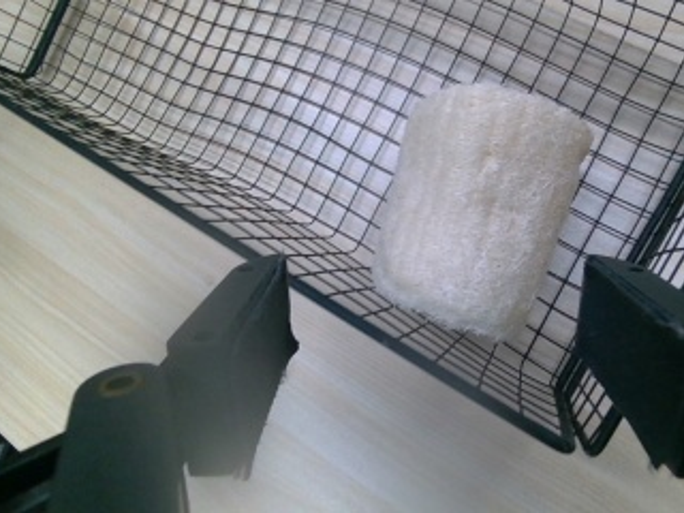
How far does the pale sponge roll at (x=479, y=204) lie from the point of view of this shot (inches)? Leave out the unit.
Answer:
5.7
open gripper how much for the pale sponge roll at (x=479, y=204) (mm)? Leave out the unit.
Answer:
59
